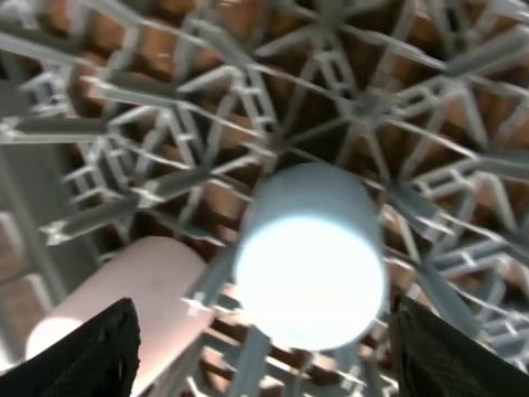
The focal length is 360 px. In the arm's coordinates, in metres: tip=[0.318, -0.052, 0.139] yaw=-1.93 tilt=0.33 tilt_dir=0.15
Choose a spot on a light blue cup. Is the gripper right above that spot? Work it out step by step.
Light blue cup: pixel (310, 259)
Where the gripper would land: (276, 269)
Gap right in the picture ≈ 0.013 m
Gap up in the picture ≈ 0.005 m
Picture right, in the arm's axes = (cos(yaw), sin(yaw)) = (cos(-1.93), sin(-1.93)) = (-0.352, -0.936)
Picture up, in the arm's axes = (-sin(yaw), cos(yaw)) = (0.936, -0.352)
Move = gap right × picture right + gap up × picture up = 0.013 × (-0.352, -0.936) + 0.005 × (0.936, -0.352) = (0.000, -0.014) m
Goal = tip + move = (0.318, -0.052) + (0.000, -0.014) = (0.318, -0.066) m
Distance to move = √(0.000² + (-0.014)²) = 0.014 m
Lined up (within 0.02 m)? 0.014 < 0.02, so yes
